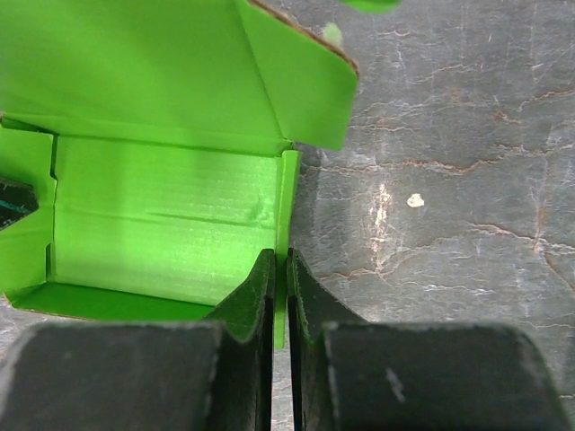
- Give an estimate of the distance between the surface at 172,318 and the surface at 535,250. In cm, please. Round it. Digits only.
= 16
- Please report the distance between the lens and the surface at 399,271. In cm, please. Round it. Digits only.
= 16
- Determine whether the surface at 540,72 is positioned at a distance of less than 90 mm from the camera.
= no
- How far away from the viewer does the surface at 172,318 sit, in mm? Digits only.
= 160
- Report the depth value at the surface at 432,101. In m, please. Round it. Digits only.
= 0.15
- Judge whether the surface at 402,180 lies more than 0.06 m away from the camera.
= yes
